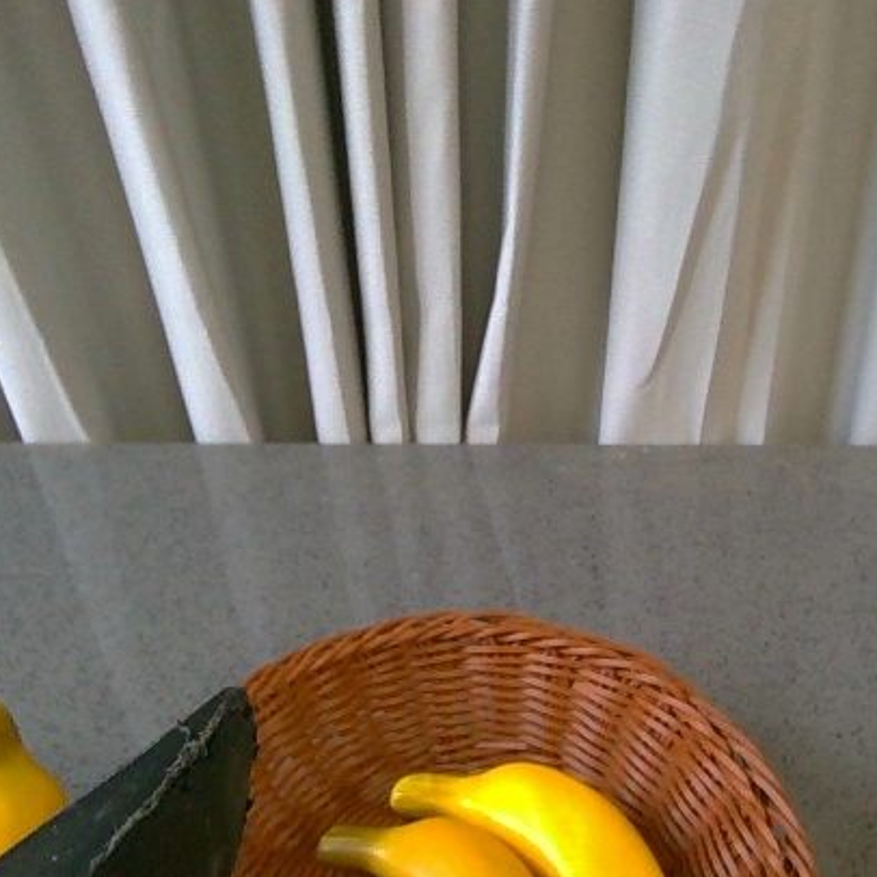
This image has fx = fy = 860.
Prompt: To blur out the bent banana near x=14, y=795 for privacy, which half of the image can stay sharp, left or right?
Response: Right

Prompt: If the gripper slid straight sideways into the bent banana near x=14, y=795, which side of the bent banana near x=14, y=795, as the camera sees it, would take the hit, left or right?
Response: Right

